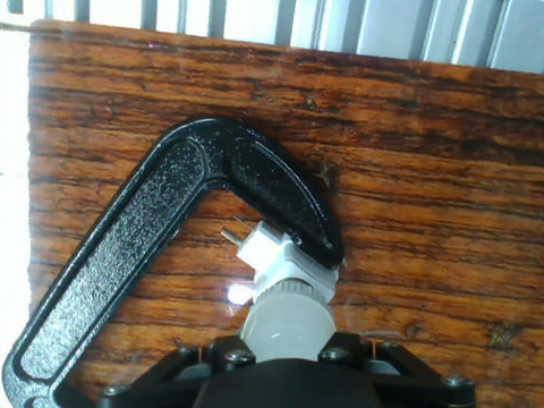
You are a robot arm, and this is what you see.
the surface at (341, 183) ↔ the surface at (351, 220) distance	3 centimetres
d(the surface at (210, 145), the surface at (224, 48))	6 centimetres
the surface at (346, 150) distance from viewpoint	32 centimetres
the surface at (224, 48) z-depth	31 centimetres
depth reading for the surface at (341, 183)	33 centimetres
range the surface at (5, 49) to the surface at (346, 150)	22 centimetres
